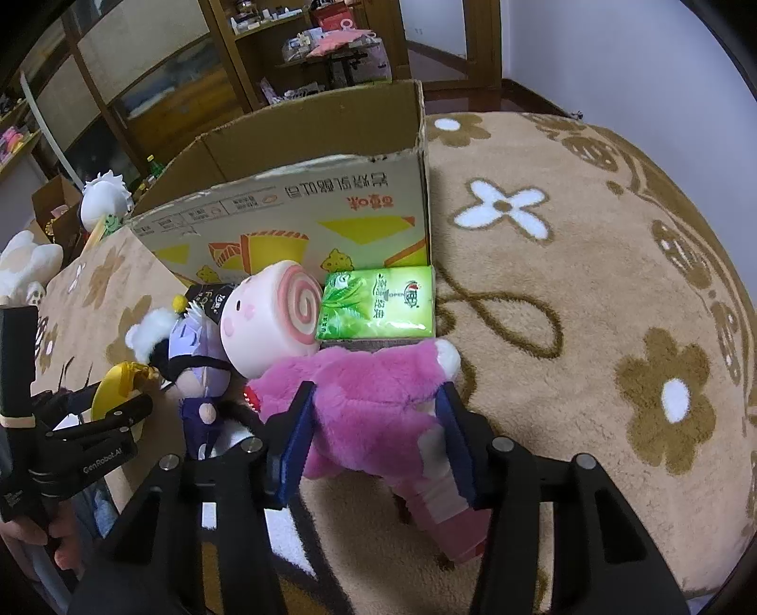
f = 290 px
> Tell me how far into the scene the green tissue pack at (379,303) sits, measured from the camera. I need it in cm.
From the lens, the green tissue pack at (379,303) is about 18.0 cm away.
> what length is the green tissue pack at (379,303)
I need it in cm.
Taking its longest dimension, the green tissue pack at (379,303) measures about 7.2 cm.
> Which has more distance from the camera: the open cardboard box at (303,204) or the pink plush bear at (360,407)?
From the camera's viewpoint, the farther of the pink plush bear at (360,407) and the open cardboard box at (303,204) is the open cardboard box.
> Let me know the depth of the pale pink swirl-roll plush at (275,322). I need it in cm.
The pale pink swirl-roll plush at (275,322) has a depth from the camera of 16.0 cm.
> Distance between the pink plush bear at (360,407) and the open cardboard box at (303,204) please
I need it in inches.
The segment joining the pink plush bear at (360,407) and the open cardboard box at (303,204) has a length of 4.5 in.
